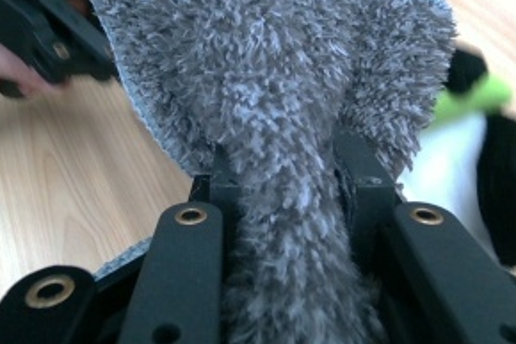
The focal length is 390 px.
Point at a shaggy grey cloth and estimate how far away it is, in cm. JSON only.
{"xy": [269, 43], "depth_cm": 9.6}
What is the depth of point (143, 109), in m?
0.114
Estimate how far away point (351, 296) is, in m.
0.071
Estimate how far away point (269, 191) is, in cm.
7.7
